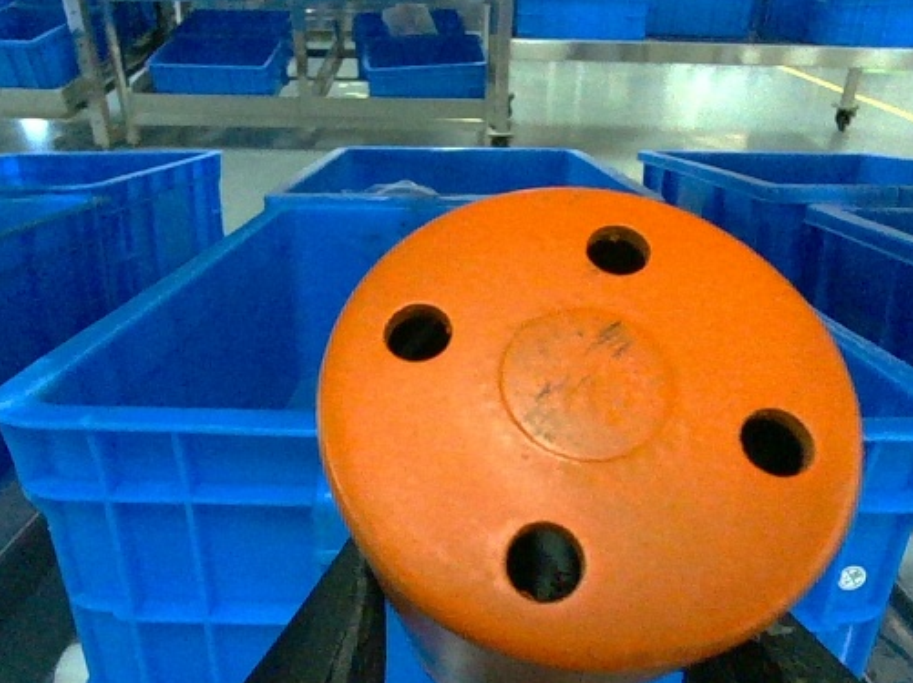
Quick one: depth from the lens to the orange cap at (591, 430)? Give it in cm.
6.2 centimetres.

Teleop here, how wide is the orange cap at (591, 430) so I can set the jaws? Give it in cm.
4.6 centimetres

